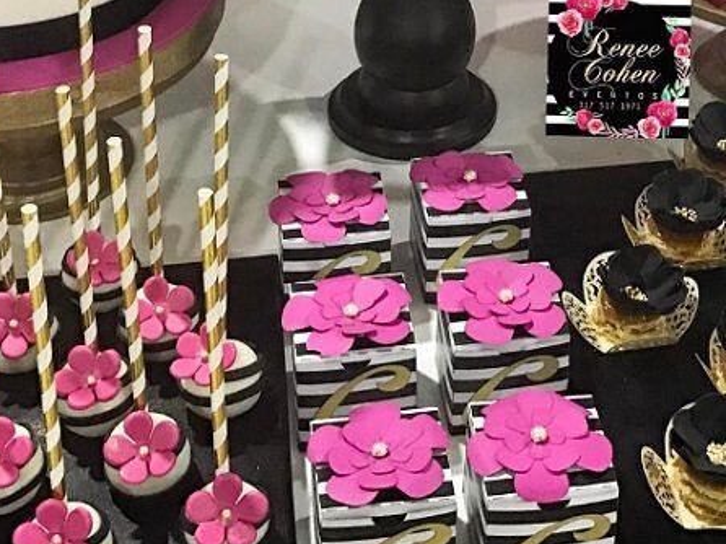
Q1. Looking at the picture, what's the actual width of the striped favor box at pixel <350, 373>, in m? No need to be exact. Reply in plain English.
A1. The real width of the striped favor box at pixel <350, 373> is roughly 0.06 meters.

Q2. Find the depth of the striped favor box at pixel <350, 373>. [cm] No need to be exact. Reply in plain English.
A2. The camera is separated from the striped favor box at pixel <350, 373> by 113 centimeters.

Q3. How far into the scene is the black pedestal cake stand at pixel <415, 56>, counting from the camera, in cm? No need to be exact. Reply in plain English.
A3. The range from the camera to the black pedestal cake stand at pixel <415, 56> is 132 centimeters.

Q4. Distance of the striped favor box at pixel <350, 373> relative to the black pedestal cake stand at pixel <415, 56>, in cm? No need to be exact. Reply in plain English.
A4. The 3D distance between the black pedestal cake stand at pixel <415, 56> and the striped favor box at pixel <350, 373> comes to 25 centimeters.

